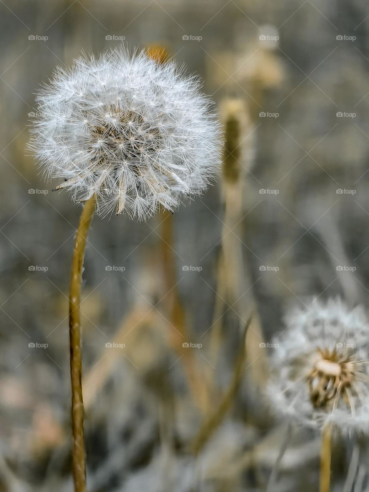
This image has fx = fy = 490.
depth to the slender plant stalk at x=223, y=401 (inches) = 5.1
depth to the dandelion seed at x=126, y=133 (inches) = 4.4
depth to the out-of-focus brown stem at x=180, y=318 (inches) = 5.1
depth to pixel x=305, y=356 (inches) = 5.1
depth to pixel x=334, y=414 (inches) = 5.1
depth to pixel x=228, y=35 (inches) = 5.1
